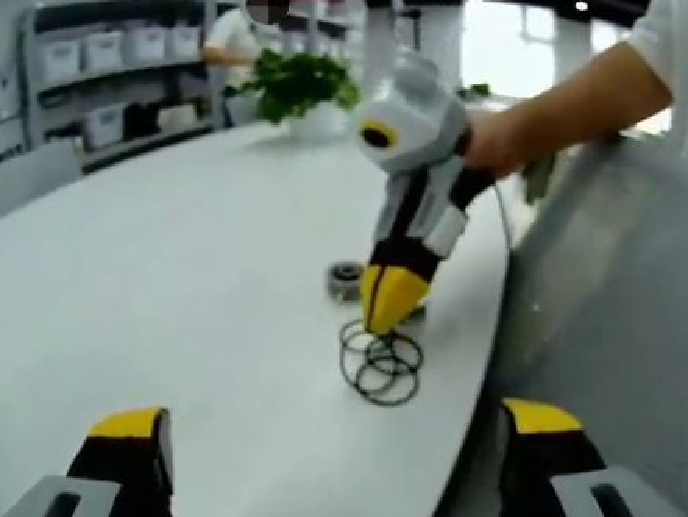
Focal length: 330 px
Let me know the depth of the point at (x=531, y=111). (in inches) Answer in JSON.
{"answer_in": 9.5}
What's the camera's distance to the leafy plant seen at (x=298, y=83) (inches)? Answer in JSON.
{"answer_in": 32.3}
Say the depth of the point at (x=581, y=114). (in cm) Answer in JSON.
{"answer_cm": 22.9}
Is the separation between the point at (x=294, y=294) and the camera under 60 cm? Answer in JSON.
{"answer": true}
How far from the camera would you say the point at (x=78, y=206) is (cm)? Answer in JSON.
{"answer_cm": 57.4}
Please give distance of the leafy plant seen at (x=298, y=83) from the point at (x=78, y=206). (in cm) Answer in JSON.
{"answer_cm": 65.5}
